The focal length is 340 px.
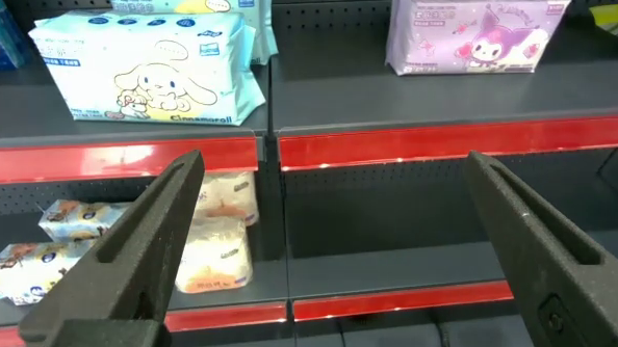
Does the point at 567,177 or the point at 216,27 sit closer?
the point at 216,27

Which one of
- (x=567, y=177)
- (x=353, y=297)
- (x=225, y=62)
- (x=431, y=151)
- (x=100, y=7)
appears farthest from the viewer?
(x=567, y=177)

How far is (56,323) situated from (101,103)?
15.65 inches

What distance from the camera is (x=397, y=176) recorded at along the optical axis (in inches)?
35.13

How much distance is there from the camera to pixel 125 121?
0.410 metres

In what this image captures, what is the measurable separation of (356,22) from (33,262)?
796mm

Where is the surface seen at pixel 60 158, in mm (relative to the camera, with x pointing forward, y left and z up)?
(397, 288, 17)

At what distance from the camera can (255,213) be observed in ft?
2.658

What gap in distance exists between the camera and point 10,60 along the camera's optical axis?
52.6 cm

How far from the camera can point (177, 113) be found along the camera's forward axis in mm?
389

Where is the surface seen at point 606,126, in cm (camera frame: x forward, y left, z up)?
(41.5, -35.9, 5.7)

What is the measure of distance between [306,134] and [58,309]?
0.336 m

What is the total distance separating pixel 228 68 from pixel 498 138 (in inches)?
12.67

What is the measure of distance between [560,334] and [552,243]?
0.068 ft

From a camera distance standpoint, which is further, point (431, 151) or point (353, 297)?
point (353, 297)

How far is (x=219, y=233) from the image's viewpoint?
60.1cm

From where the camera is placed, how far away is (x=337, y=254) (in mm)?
756

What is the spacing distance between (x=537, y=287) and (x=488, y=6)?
0.449 meters

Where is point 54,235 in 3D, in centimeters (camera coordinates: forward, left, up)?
(77.3, 57.5, -14.0)

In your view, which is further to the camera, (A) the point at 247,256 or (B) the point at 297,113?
(A) the point at 247,256

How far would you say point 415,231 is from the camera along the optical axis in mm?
799

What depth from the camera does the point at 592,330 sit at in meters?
0.070

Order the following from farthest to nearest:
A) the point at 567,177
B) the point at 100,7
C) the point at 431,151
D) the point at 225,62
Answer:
the point at 567,177 > the point at 100,7 > the point at 431,151 > the point at 225,62
